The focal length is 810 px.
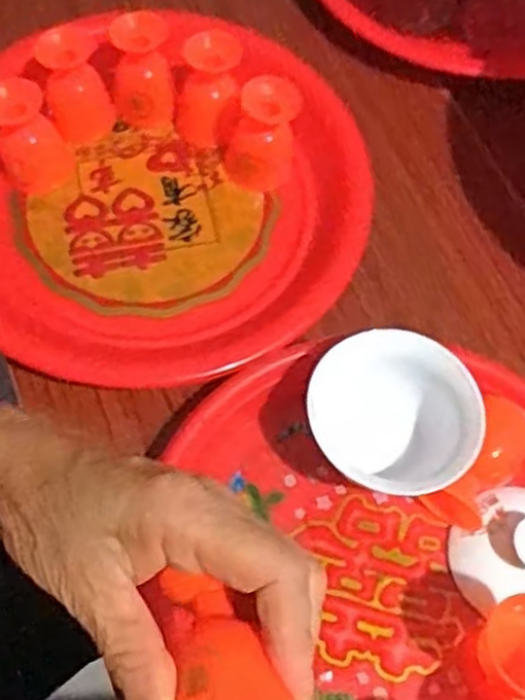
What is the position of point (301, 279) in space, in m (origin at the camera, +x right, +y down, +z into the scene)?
(0.021, -0.040, 0.455)

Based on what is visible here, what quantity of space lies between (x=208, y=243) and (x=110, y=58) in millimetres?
125

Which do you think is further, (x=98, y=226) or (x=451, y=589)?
(x=98, y=226)

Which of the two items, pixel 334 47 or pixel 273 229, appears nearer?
pixel 273 229

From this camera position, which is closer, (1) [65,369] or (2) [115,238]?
(1) [65,369]

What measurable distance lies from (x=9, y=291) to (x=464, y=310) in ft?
0.86

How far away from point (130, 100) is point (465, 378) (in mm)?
266

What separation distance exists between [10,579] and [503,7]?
50.7 cm

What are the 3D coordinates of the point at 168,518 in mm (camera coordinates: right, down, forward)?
(-29, 52, 250)

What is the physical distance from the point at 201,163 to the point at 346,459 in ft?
0.72

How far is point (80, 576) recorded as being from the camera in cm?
25.6

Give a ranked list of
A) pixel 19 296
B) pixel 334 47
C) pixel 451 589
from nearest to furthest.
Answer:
1. pixel 451 589
2. pixel 19 296
3. pixel 334 47

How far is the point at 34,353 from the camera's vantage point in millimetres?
427

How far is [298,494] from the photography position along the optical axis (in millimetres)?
417

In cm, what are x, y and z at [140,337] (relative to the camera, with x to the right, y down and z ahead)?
(-6.7, -0.7, 44.5)

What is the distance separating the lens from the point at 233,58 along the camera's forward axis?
0.48m

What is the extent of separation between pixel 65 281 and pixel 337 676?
0.26 m

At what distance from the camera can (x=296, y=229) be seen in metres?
0.48

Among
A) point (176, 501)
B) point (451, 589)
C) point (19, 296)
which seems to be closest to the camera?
point (176, 501)

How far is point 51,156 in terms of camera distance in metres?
0.48

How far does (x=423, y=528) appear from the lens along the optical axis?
412mm

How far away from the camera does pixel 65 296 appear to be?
1.491 ft

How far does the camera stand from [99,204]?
48.4cm
